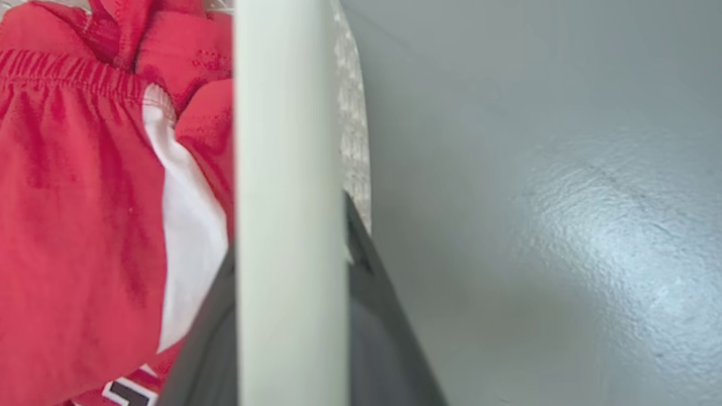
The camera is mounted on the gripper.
The z-distance from the camera to the point at (125, 142) is 145 millimetres.
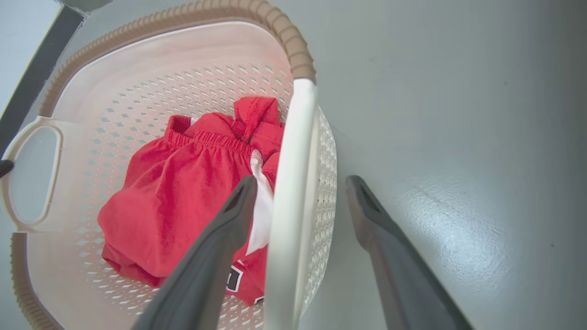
The z-distance from the camera to the point at (365, 62) is 234 millimetres.
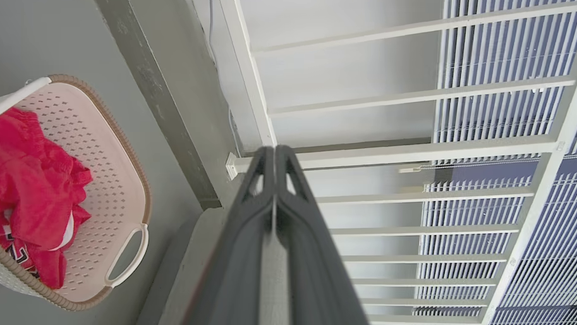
The z-distance from the camera to the point at (18, 233) is 334 millimetres.
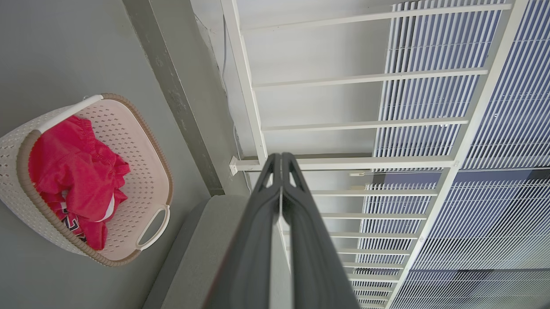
The z-distance from the camera to the point at (475, 192) is 1076 millimetres.
